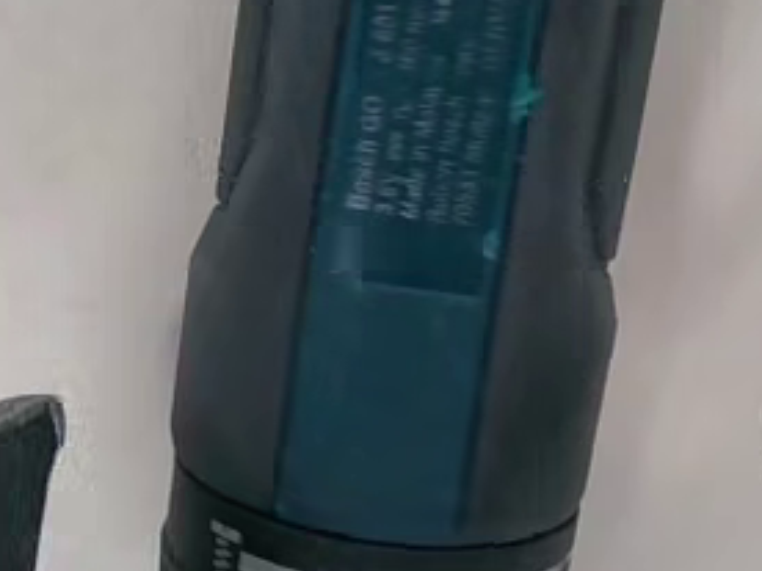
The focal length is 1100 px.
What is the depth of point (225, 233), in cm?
9.1
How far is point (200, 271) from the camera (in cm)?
9.4
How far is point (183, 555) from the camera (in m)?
0.098
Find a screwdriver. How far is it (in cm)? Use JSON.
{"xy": [448, 67], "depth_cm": 8.1}
